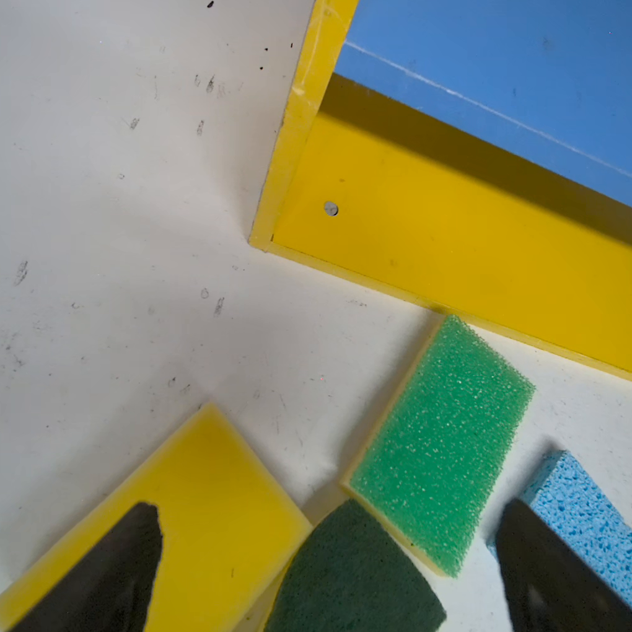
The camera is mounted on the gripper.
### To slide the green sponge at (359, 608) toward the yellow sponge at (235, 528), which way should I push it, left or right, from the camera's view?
left

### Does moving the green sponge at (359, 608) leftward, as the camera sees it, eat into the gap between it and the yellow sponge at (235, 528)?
yes

